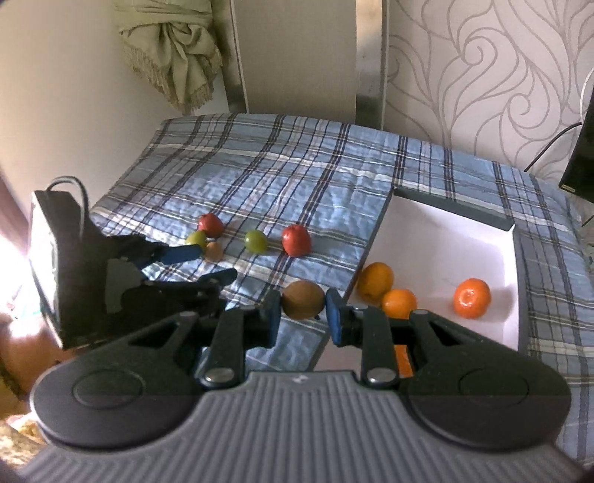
toward the red apple near column 296, row 237, the camera-relative depth direction for the brown kiwi near column 302, row 301: farther
Relative to the green fruit near column 256, row 242, the brown kiwi near column 302, row 301 in camera depth is closer.
